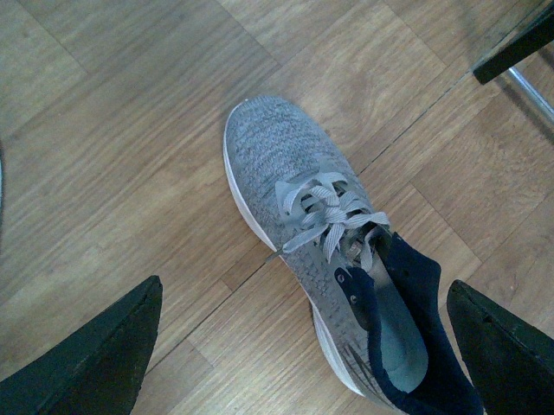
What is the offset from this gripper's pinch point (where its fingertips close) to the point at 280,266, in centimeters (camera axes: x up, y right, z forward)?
(-2.5, -0.5, 19.9)

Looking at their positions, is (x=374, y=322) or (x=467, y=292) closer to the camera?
(x=467, y=292)

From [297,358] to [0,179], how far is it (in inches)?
11.20

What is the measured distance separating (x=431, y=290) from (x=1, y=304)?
0.32m

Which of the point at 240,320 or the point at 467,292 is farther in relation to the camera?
the point at 240,320

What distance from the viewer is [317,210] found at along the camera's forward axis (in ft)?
0.73

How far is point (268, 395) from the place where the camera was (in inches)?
11.25

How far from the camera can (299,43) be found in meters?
0.33

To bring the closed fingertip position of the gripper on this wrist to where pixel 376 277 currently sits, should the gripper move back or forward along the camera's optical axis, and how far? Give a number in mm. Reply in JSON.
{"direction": "forward", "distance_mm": 122}

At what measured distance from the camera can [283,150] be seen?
0.817 ft

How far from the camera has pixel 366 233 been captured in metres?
0.21

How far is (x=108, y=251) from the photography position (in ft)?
0.93

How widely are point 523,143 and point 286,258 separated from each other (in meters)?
0.28

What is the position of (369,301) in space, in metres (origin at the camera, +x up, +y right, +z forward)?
(-0.052, 0.053, 0.198)

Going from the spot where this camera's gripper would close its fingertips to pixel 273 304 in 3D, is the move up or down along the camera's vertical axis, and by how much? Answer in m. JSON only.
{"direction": "down", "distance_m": 0.057}

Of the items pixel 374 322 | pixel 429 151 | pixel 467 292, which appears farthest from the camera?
pixel 429 151

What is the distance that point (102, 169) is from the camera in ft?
0.95

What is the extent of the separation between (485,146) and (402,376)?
0.24m

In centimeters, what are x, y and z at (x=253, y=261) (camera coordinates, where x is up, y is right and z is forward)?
(-4.3, -2.1, 29.7)

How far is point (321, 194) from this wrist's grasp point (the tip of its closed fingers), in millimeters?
127

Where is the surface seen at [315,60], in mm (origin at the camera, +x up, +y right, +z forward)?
(143, 36, 325)

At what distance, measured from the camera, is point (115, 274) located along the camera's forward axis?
0.923ft

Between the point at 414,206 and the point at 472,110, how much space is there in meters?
0.12

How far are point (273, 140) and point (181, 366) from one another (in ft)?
0.64

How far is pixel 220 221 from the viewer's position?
0.30 meters

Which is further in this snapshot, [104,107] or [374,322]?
[104,107]

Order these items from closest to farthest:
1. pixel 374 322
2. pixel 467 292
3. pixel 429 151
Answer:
pixel 467 292, pixel 374 322, pixel 429 151
